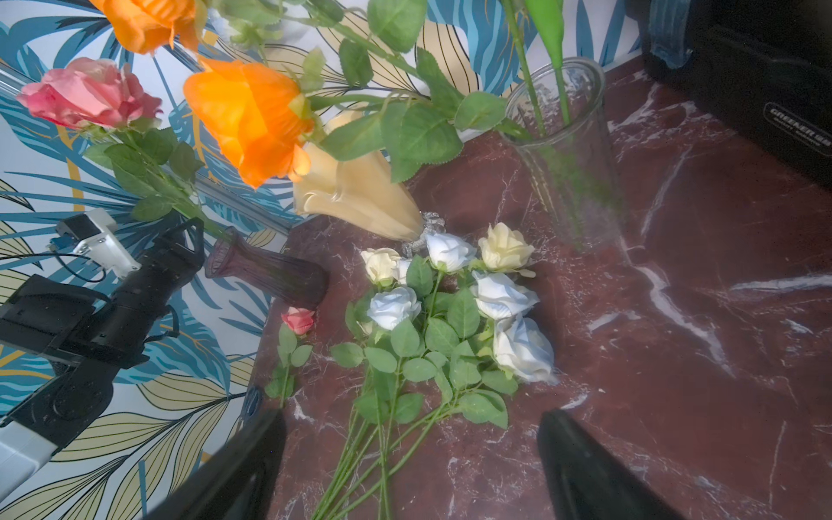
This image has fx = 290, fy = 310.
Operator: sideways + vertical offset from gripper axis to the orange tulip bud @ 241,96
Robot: left: 85mm, up: 89mm
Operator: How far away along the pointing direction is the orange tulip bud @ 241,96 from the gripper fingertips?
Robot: 101mm
